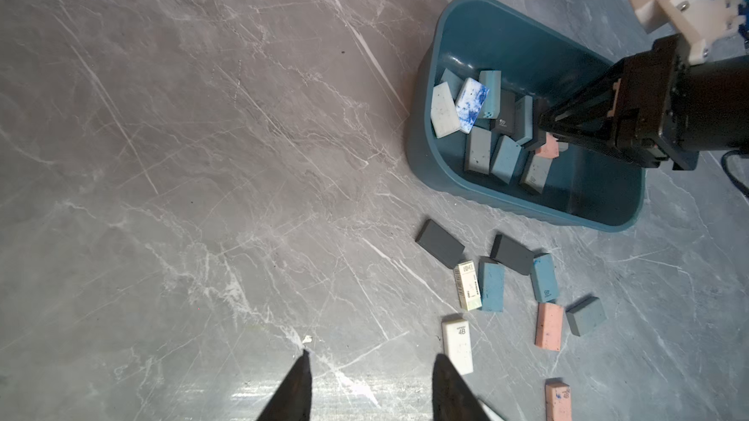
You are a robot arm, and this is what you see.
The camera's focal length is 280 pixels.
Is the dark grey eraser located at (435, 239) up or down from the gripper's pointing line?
Down
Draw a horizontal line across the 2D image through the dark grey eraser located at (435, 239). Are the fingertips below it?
Yes
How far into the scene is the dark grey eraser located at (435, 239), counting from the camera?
About 26.9 cm
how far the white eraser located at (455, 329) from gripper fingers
About 19.3 cm
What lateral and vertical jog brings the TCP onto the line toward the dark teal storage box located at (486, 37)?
10.9 cm to the right, 10.4 cm up
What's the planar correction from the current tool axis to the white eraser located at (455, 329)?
7.5 cm to the right, 12.5 cm down
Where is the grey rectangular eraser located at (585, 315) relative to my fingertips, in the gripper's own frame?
23.3 cm to the right, 15.1 cm down, 16.8 cm forward
